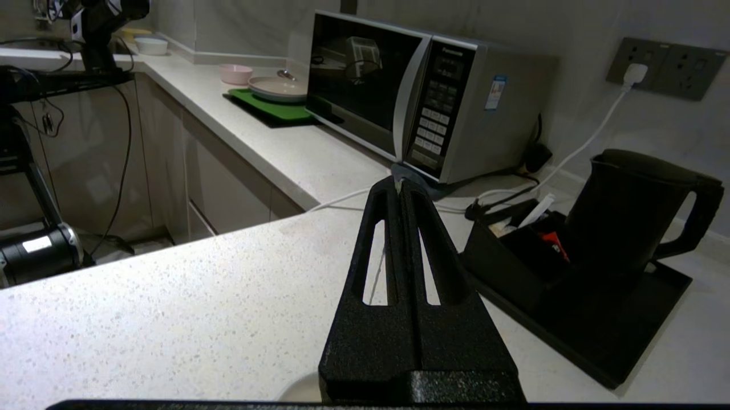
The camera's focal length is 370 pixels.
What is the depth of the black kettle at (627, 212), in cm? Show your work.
Physical span: about 18.3 cm
Endpoints: (579, 196), (701, 237)
Apparent span = sqrt((701 - 579)^2 + (237 - 196)^2) = 129 px
Depth = focal length * physical span / apparent span = 370 * 18.3 / 129 = 52.5 cm
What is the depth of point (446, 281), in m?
0.097
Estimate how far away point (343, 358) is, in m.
0.070
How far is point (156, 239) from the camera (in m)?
1.685
